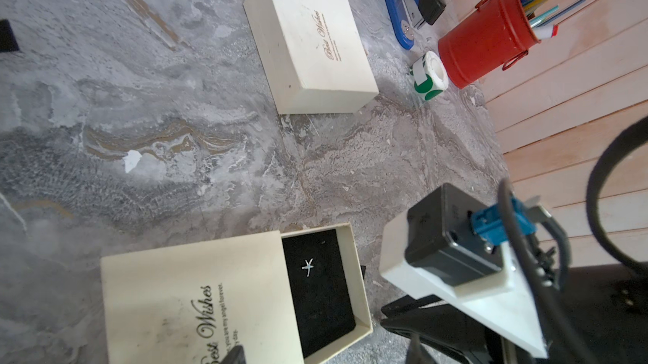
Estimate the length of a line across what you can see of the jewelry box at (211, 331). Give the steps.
Physical span ≈ 13.8 cm
Endpoints: (108, 346), (368, 309)
Span in the image = sqrt((368 - 108)^2 + (346 - 309)^2) = 263 px
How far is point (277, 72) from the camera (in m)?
0.20
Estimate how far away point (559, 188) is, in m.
0.52
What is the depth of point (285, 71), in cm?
18.8
